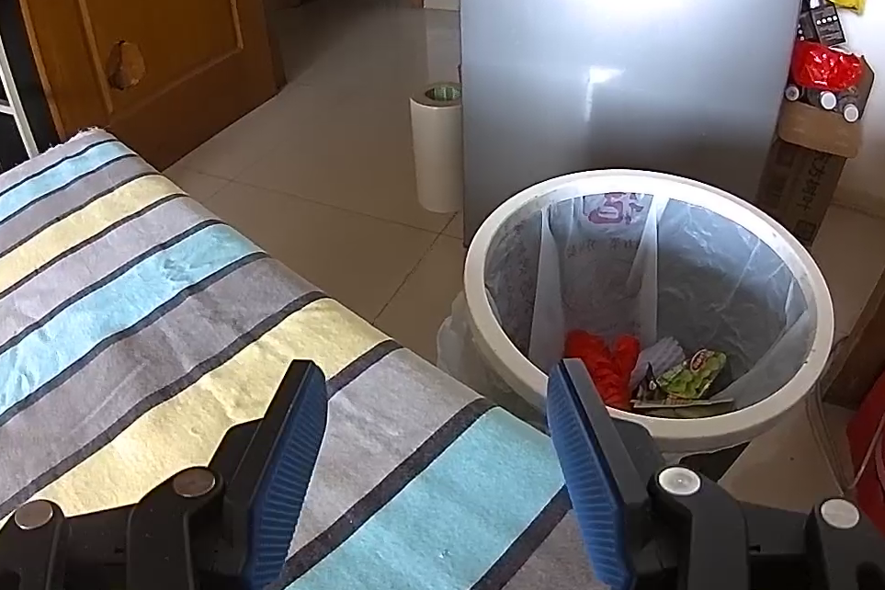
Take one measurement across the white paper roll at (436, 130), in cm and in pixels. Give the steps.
Physical span ≈ 27.3 cm
Endpoints: (435, 84), (438, 212)
Span in pixels = √((438 - 435)² + (212 - 84)²) = 128 px
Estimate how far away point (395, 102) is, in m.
1.713
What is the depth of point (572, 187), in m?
0.425
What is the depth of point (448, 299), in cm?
99.9
